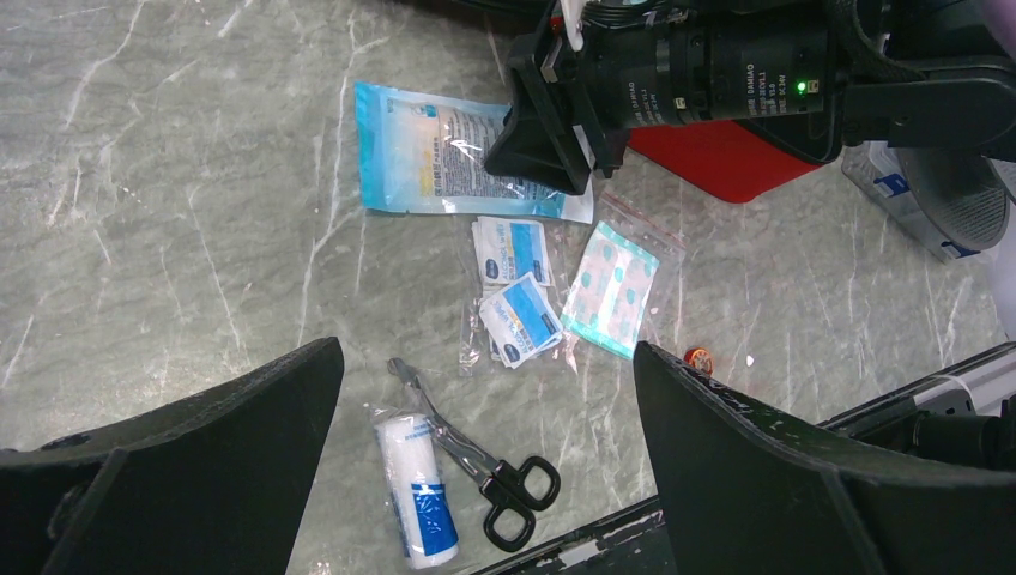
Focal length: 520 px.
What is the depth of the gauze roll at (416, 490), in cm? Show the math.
Real size ≈ 3.0 cm
Edges: (390, 497), (443, 484)
Size in the image = √((443 − 390)² + (497 − 484)²) = 55 px
Distance from the camera = focal length × real size / size in the image = 520 × 3.0 / 55 = 28.4 cm
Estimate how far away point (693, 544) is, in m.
0.10
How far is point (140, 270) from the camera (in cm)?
28.3
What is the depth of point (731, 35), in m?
0.23
